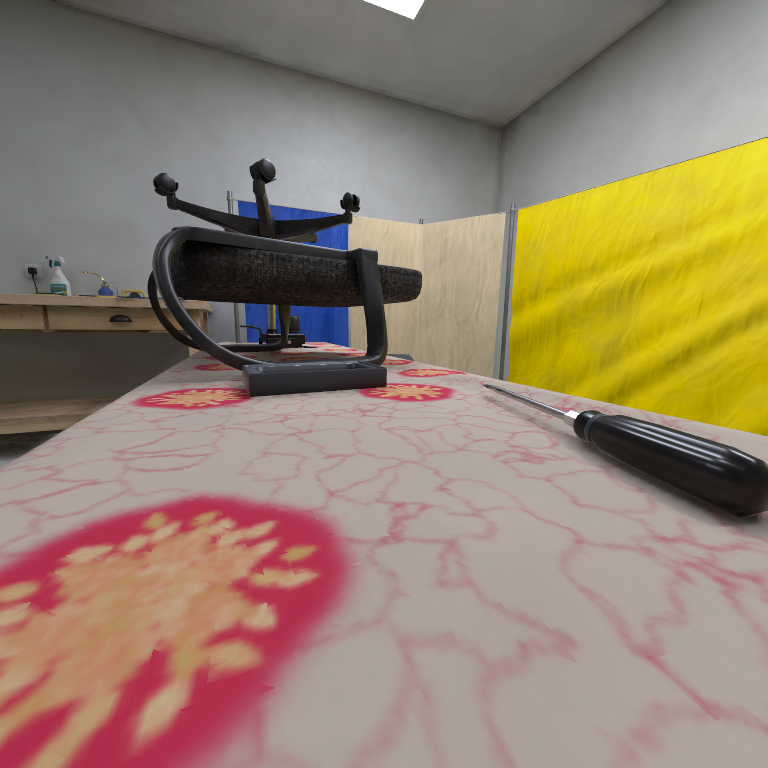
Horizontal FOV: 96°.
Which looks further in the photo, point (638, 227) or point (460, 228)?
point (460, 228)

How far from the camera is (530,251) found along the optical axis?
2.011m

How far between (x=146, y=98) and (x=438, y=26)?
192.7 centimetres

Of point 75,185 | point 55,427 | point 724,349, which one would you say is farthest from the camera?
point 75,185

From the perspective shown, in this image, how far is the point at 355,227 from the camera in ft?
7.376

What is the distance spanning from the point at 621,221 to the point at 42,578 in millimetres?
2123

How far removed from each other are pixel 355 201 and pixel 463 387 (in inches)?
37.05

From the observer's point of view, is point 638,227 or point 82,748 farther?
point 638,227

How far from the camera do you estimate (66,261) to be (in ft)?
7.277

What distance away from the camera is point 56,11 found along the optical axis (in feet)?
6.646

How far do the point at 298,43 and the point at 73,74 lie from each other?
1.391 metres

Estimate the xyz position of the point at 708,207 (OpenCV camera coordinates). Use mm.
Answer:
(1292, -703, 1369)

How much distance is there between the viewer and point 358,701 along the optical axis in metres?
0.067

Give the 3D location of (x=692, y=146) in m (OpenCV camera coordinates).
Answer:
(1.701, -1.309, 1.896)

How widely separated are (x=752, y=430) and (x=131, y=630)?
64.93 inches

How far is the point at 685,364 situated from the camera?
134.7 cm

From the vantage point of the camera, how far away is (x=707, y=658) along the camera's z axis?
0.086 m

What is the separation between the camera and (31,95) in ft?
6.698

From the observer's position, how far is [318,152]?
2674 millimetres

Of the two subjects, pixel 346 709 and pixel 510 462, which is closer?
pixel 346 709

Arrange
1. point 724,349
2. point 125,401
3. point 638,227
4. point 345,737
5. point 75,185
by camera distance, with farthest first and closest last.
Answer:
point 75,185 → point 638,227 → point 724,349 → point 125,401 → point 345,737

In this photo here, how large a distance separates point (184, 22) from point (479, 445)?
326.1 centimetres

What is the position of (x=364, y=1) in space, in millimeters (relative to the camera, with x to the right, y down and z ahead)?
(-111, -2175, 1955)
